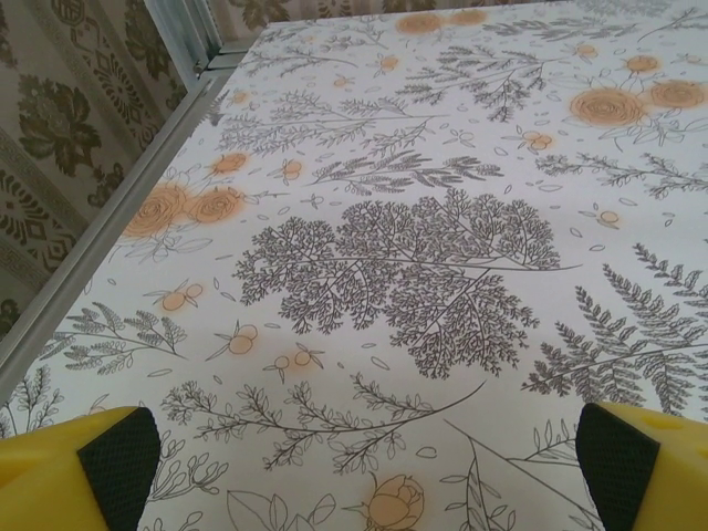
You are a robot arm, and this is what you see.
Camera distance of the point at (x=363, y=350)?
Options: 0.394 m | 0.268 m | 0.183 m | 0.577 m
0.183 m
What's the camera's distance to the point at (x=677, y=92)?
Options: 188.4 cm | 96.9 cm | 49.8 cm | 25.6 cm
25.6 cm
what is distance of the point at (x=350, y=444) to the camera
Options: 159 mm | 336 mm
159 mm
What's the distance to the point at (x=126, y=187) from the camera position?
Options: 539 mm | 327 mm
327 mm
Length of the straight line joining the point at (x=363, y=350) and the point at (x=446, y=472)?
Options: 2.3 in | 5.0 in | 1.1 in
2.3 in
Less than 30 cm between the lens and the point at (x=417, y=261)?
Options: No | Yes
Yes
